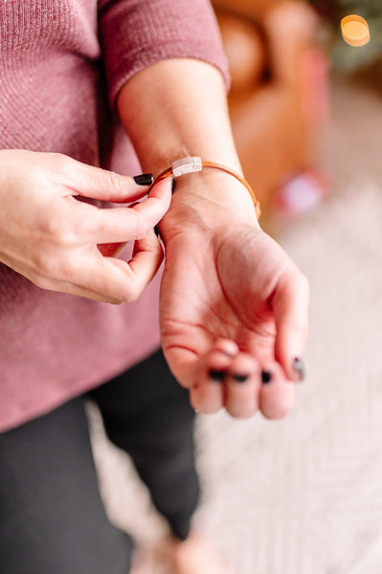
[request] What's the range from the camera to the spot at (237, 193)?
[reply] It's roughly 55.0 cm from the lens.
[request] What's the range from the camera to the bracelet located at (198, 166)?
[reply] It's roughly 54.3 cm from the lens.
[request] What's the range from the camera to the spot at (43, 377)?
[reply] It's roughly 58.4 cm from the lens.
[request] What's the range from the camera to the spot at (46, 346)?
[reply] It's roughly 57.2 cm from the lens.
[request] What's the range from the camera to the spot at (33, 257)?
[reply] It's roughly 48.6 cm from the lens.
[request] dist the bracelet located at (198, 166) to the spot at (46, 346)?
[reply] Around 16.4 cm.
